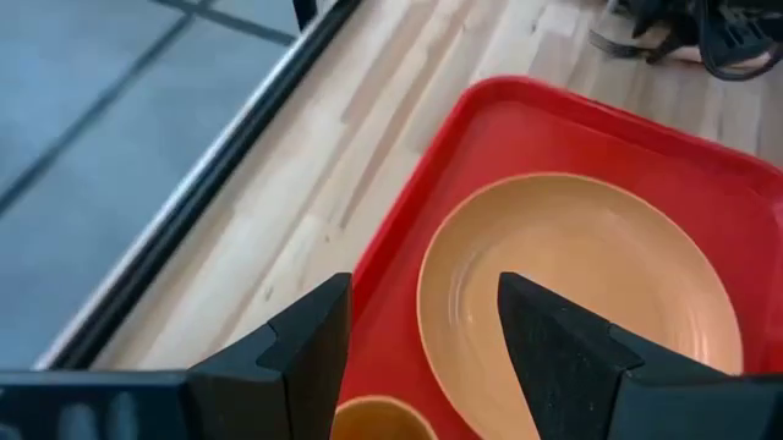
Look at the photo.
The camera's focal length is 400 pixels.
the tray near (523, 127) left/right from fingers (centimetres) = right: 13.2
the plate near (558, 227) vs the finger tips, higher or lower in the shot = higher
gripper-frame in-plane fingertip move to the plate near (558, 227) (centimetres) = right: 14.7 and down: 7.9
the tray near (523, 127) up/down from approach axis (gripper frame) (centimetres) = up: 0.5
